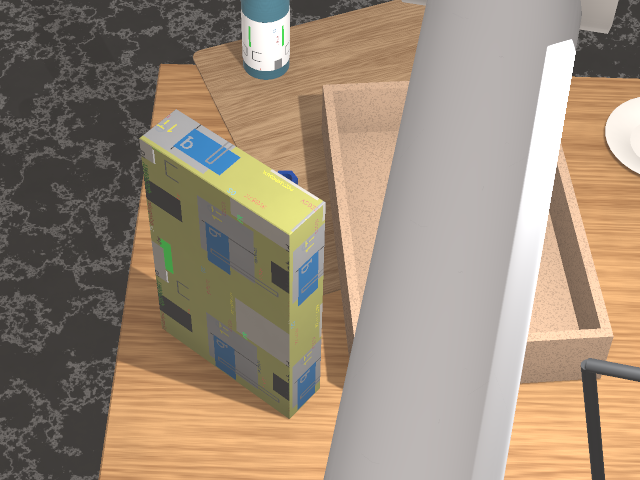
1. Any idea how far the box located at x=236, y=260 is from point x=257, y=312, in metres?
About 0.06 m
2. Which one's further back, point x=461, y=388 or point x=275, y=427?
Point x=275, y=427
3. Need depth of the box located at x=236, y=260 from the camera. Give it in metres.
About 1.27 m
